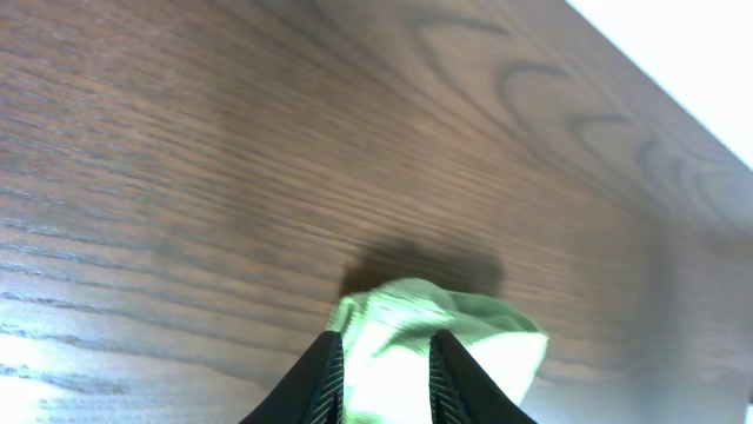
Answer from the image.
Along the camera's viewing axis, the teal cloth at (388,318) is 209 mm out.
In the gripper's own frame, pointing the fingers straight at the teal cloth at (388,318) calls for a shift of 6 mm right and 72 mm down.
